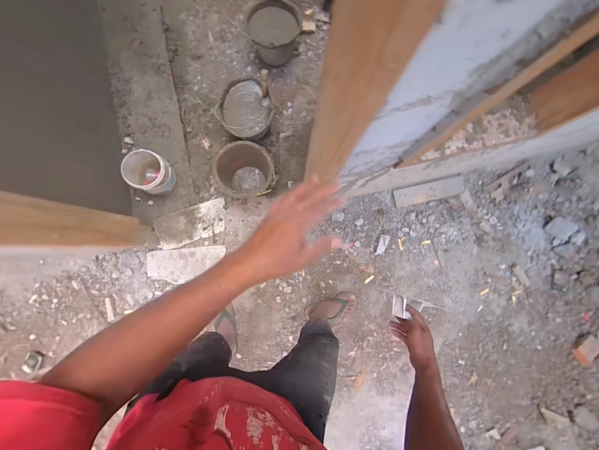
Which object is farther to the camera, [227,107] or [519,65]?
[227,107]

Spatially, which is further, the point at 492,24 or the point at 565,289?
the point at 565,289

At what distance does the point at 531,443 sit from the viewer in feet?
4.17

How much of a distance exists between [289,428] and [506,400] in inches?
61.03

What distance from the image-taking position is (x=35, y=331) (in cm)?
123.4

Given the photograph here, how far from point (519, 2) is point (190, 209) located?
130.4 cm

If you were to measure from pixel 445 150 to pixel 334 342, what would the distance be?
0.70 meters

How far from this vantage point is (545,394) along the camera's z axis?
4.202ft

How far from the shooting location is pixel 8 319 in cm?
123.1

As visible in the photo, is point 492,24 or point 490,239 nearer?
point 492,24

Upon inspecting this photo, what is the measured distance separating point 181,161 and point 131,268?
1.962 feet

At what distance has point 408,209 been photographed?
1320mm

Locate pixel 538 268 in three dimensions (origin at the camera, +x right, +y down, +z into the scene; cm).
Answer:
(124.1, 22.6, 131.0)

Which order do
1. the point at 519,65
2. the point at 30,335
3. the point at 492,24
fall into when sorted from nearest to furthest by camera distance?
the point at 492,24 < the point at 519,65 < the point at 30,335

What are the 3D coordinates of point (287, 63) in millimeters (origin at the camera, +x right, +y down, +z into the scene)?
(-67, -912, 1426)

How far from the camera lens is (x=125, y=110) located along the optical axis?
1.33m

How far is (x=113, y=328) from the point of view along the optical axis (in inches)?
11.37

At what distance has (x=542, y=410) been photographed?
1.28 metres

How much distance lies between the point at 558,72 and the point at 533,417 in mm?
1582

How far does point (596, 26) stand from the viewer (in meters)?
0.29

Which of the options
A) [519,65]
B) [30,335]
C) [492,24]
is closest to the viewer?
[492,24]

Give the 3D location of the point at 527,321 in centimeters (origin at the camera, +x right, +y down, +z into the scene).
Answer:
(118.5, 50.2, 131.1)

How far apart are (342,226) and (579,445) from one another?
5.617ft
